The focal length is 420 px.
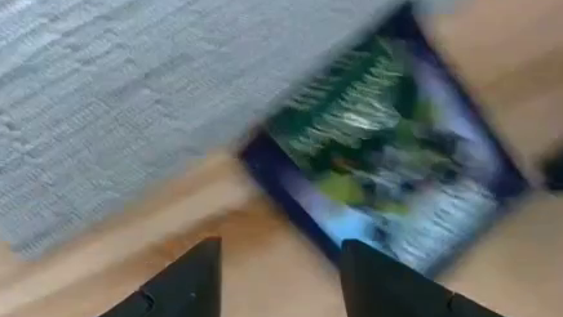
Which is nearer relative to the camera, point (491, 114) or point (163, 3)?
point (163, 3)

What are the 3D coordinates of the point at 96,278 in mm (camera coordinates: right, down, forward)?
(-50, 33, 108)

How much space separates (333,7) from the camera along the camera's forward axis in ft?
0.38

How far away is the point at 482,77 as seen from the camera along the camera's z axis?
0.434 ft

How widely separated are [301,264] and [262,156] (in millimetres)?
35

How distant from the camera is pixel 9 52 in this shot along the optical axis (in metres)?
0.10

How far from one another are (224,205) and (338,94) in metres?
0.04

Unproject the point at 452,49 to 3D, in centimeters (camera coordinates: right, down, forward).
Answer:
(5.0, -3.2, 12.8)

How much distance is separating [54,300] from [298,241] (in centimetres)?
7.0

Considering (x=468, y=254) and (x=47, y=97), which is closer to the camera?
(x=47, y=97)

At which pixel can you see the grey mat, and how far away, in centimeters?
(94, 70), 10.2 centimeters

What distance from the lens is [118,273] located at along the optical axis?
0.11 m

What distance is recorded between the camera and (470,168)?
0.438ft

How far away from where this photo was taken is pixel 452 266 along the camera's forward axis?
139 millimetres

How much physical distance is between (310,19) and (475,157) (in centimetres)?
6.7

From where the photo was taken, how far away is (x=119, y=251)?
10.9 cm

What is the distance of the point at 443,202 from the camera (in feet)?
0.43
